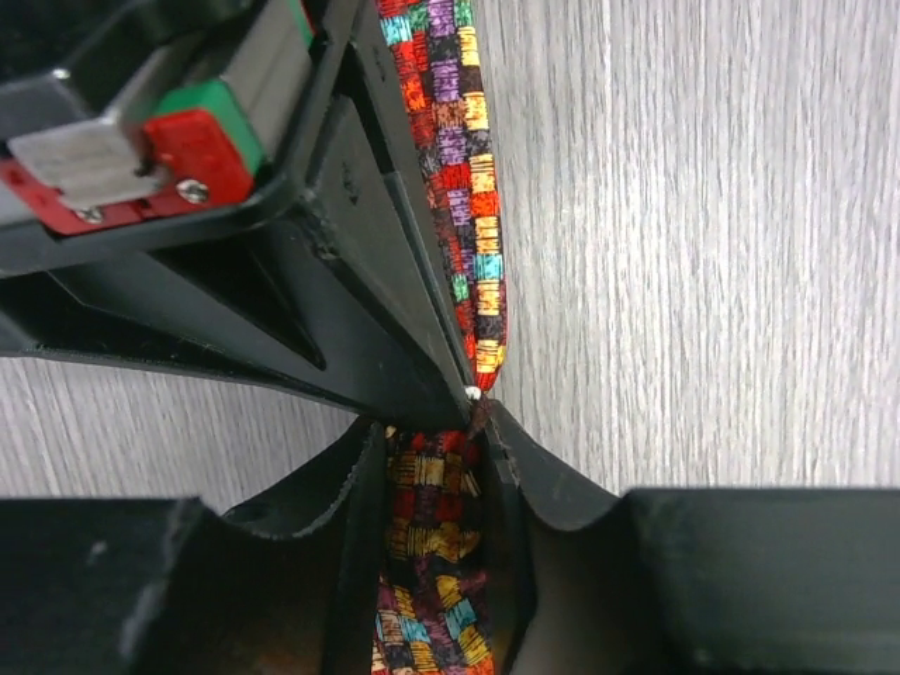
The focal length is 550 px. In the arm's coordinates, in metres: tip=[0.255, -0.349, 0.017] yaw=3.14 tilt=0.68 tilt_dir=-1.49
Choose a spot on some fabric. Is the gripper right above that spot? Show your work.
Fabric: at (432, 629)
Where the gripper would land: (439, 405)
Error right in the picture ~ 0.001 m
Error up in the picture ~ -0.039 m
Picture right, in the arm's axes = (cos(yaw), sin(yaw)) = (cos(3.14), sin(3.14)) = (-1.000, 0.002)
Picture up, in the arm's axes = (-sin(yaw), cos(yaw)) = (-0.002, -1.000)
Move = error right * picture right + error up * picture up = 0.001 * (-1.000, 0.002) + (-0.039) * (-0.002, -1.000) = (-0.001, 0.039) m
New position = tip + move = (0.255, -0.349) + (-0.001, 0.039) = (0.254, -0.310) m
Length of the move = sqrt((-0.001)**2 + 0.039**2) = 0.039 m
Lined up (within 0.02 m)? 0.039 >= 0.02, so no
